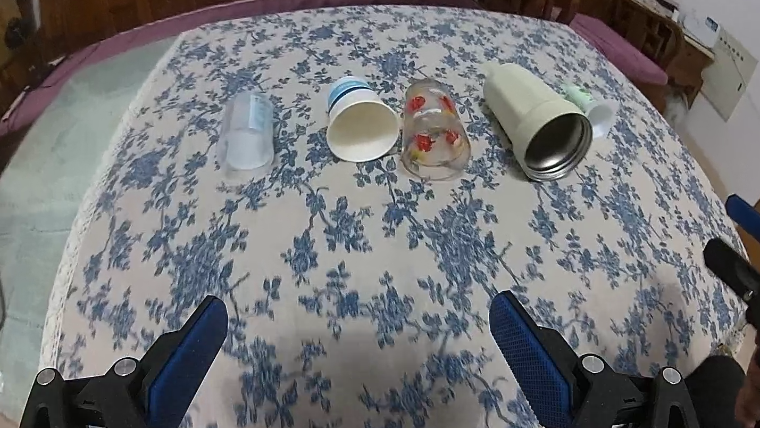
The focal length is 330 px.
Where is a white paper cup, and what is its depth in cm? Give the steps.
Pixel: (364, 126)
Edges: (328, 117), (399, 121)
Apparent size = sqrt((399 - 328)^2 + (121 - 117)^2) = 71 px
Real size ≈ 6.9 cm
Distance from the camera = focal length * real size / apparent size = 330 * 6.9 / 71 = 32.1 cm
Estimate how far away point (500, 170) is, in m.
0.331
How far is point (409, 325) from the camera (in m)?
0.235
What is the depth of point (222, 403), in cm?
19.4
